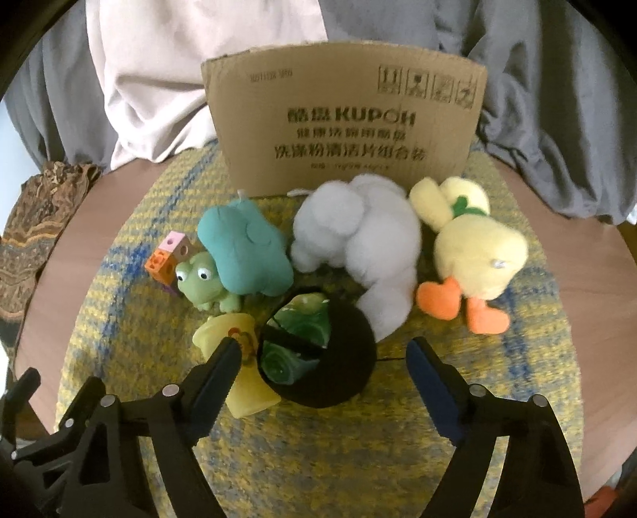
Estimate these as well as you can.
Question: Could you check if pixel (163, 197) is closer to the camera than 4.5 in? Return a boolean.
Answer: False

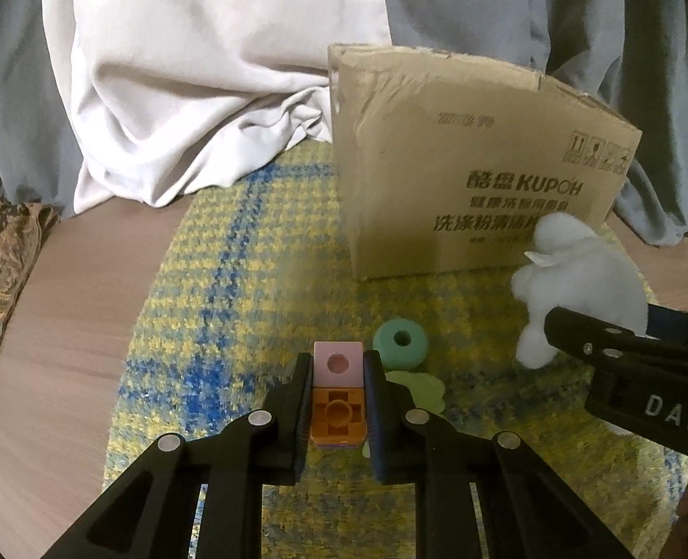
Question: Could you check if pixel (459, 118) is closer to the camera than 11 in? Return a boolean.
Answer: True

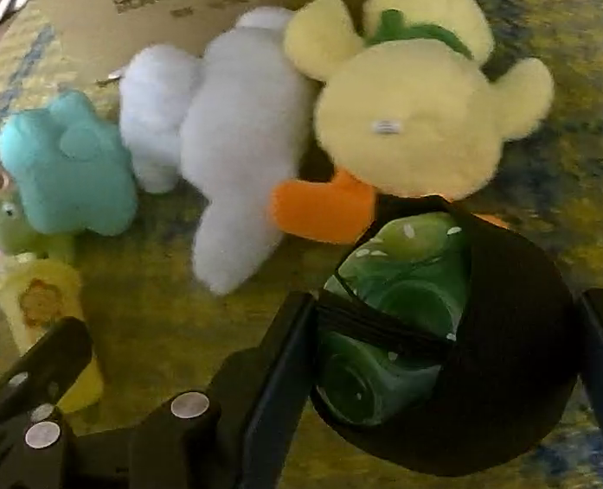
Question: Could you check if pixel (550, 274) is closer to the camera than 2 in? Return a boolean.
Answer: False

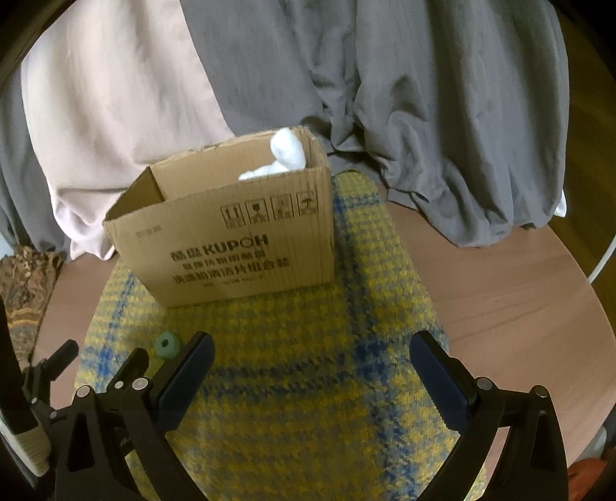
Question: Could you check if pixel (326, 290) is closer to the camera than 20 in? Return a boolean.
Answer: True

